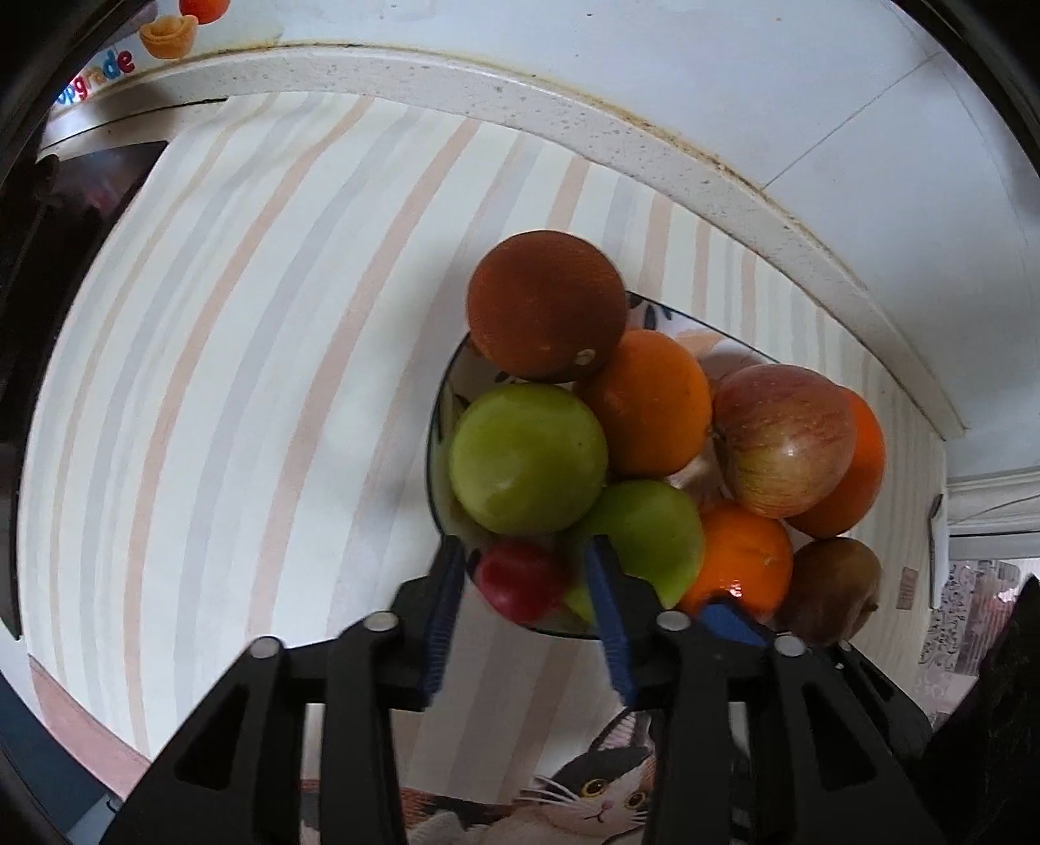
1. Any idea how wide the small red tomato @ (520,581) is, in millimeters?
28 millimeters
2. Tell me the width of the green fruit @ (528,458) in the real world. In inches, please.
2.1 inches
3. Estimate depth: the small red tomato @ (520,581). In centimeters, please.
12.5 centimeters
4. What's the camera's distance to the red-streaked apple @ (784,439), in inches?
4.7 inches
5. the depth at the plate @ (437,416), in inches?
5.7 inches
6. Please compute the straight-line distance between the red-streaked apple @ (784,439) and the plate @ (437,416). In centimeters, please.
12.7 centimeters
